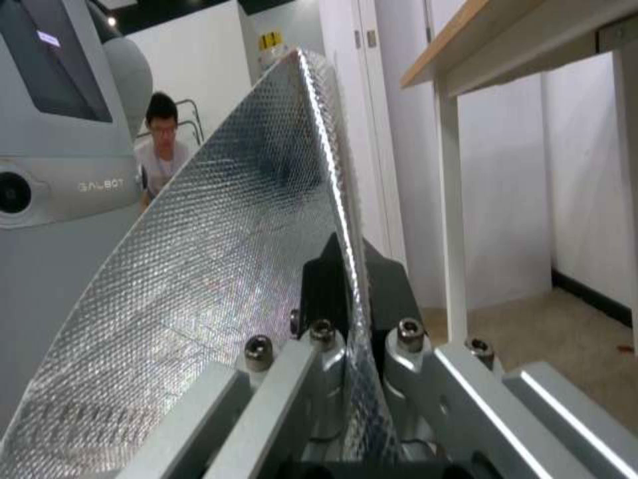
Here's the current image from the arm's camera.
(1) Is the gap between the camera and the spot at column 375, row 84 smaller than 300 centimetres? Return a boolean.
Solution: true
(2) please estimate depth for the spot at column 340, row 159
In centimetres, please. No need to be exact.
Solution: 12 centimetres
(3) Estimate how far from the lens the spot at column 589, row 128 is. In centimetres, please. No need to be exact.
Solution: 105 centimetres
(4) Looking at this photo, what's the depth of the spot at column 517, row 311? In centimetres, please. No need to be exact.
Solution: 126 centimetres
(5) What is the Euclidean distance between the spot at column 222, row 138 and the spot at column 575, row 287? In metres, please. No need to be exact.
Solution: 1.49 metres
